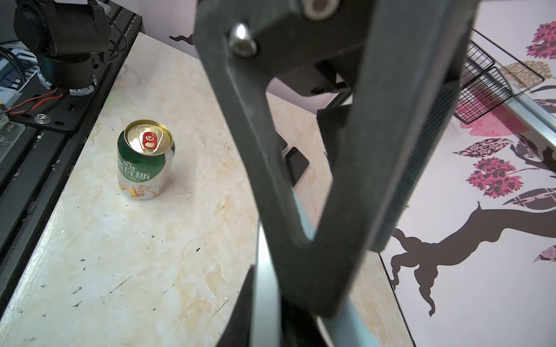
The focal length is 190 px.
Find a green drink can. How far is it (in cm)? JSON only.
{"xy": [145, 141], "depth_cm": 24.6}
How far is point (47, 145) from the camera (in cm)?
28.2
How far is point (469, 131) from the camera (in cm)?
49.1
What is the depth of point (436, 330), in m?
0.47
